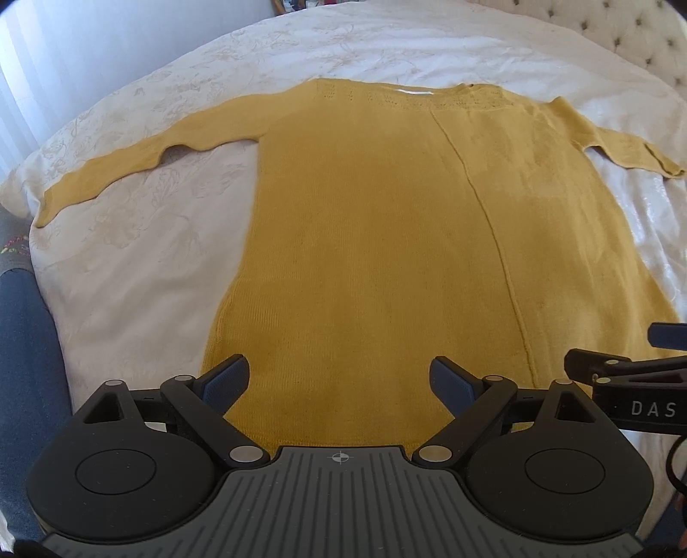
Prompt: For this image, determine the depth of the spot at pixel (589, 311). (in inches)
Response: 7.3 inches

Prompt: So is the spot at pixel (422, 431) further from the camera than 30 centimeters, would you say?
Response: No

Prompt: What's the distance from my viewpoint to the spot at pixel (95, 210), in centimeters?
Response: 29.2 centimeters

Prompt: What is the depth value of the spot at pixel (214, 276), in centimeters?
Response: 23.1 centimeters

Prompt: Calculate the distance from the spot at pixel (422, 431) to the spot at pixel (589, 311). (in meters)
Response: 0.156 meters

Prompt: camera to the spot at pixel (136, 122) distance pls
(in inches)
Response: 16.0 inches

